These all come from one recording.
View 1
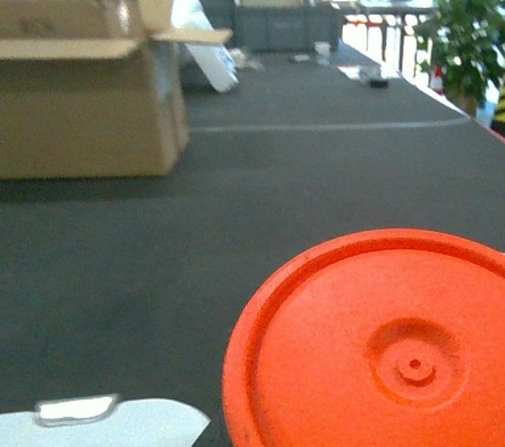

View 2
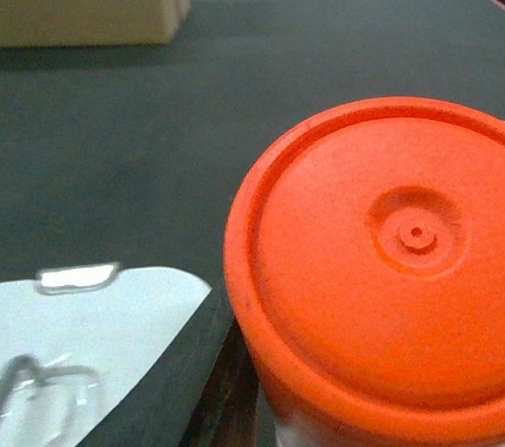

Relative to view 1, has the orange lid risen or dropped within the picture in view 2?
risen
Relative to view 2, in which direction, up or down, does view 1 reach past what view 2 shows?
up
